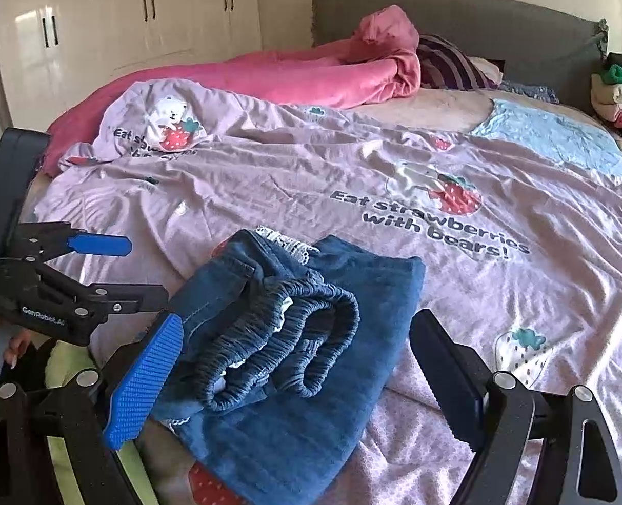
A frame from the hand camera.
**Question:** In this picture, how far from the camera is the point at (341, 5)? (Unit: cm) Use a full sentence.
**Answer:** The camera is separated from the point at (341, 5) by 177 centimetres.

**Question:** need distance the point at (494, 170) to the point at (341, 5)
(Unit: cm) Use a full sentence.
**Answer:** Going straight from the point at (494, 170) to the point at (341, 5) covers 209 centimetres.

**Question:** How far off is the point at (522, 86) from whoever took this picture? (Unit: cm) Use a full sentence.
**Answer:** The camera is separated from the point at (522, 86) by 133 centimetres.

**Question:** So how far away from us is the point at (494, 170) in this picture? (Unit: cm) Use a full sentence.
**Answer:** The depth of the point at (494, 170) is 48 centimetres.

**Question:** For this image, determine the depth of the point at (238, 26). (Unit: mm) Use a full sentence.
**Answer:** In this image, the depth of the point at (238, 26) is roughly 2265 millimetres.

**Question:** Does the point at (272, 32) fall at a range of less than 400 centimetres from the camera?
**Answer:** Yes

